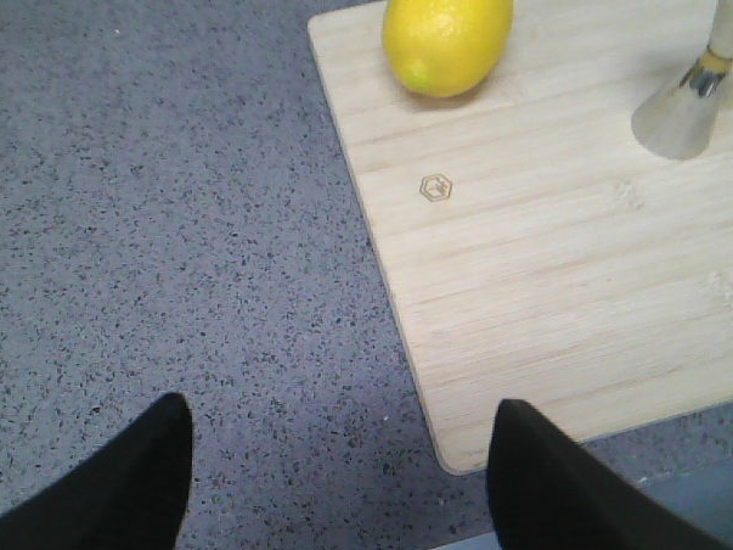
**Question:** Taking leftward in the camera view as positive, is the sideways position of the lemon minus that of the gripper negative or positive? Return JSON.
**Answer:** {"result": "negative"}

**Question:** If the lemon were moved slightly leftward in the frame, would it get farther from the jigger in the image? Return JSON.
**Answer:** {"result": "yes"}

**Question:** To move the jigger to the centre of the picture, should it be slid right or left? Return JSON.
**Answer:** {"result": "left"}

